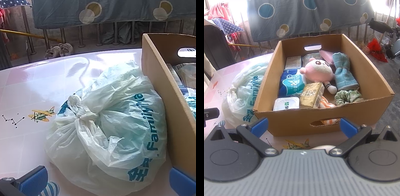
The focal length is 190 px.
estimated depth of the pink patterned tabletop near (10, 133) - 0.41 meters.
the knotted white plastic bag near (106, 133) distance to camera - 0.29 meters.
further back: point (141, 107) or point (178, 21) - Point (178, 21).
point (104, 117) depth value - 0.30 meters.
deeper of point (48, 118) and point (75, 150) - Point (48, 118).
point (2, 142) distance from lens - 0.39 meters.
